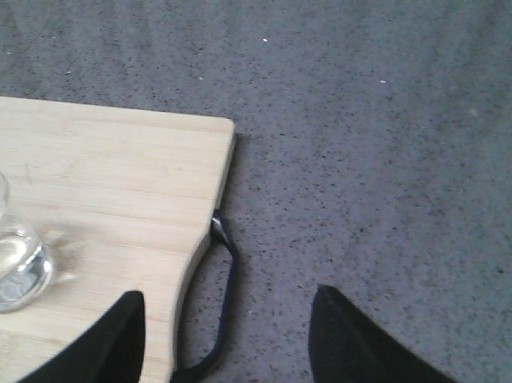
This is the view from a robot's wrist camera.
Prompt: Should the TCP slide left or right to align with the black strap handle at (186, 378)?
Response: left

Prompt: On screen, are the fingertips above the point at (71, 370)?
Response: yes

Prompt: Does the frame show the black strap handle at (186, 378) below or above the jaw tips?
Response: below

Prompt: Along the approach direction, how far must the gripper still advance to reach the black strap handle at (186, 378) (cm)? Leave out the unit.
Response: 6.0

